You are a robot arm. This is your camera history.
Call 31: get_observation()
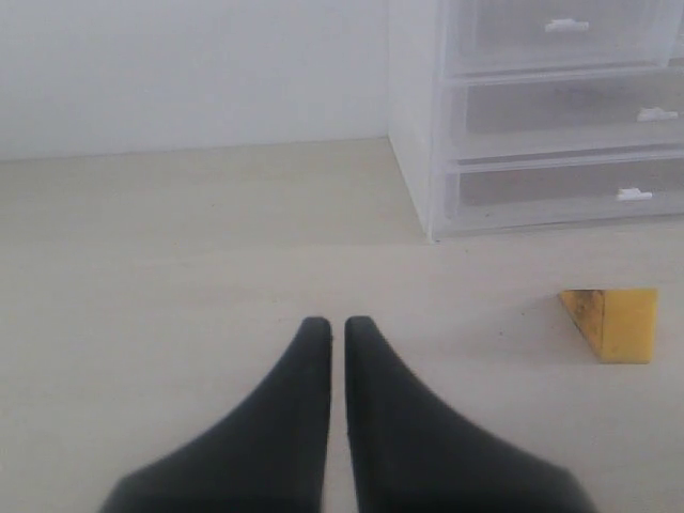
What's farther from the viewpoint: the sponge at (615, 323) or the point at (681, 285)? Probably the point at (681, 285).
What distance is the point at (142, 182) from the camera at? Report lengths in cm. It's 60.5 centimetres away.
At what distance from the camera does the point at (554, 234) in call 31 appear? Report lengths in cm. 47.6 centimetres or so.
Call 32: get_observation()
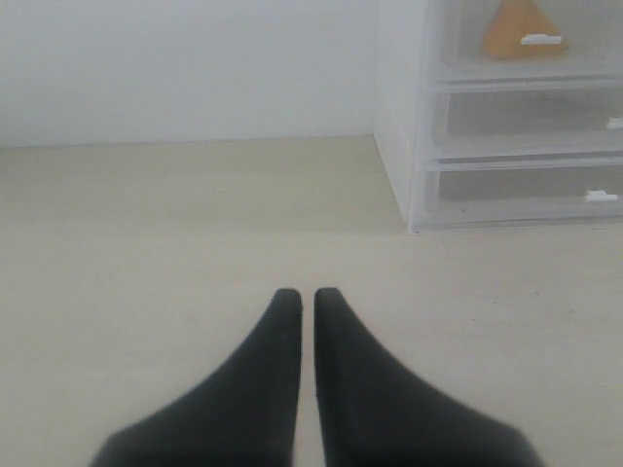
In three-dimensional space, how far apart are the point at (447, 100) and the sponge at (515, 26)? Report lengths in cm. My estimate is 7.4 centimetres.
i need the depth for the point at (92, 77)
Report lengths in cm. The camera is 62.8 centimetres from the point at (92, 77).
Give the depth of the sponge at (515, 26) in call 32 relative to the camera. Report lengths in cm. Maybe 38.4 centimetres.
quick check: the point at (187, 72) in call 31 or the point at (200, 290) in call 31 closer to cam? That would be the point at (200, 290) in call 31.
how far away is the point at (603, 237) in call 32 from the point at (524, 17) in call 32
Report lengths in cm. 22.1 centimetres or so.
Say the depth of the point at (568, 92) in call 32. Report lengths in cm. The depth is 40.9 centimetres.
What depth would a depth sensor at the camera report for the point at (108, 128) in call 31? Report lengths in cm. Maybe 65.0 centimetres.
